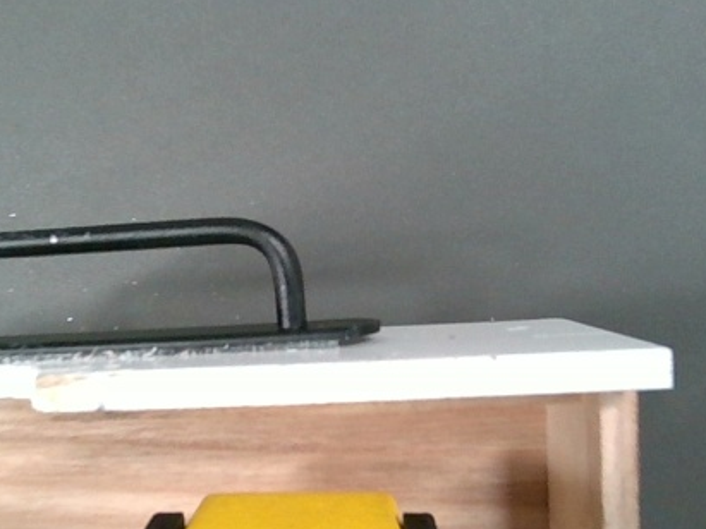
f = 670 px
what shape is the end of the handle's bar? bent in a rounded corner
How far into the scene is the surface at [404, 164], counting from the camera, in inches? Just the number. 12.9
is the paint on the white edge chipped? yes, it's chipped
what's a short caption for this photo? an open wooden drawer seen from above
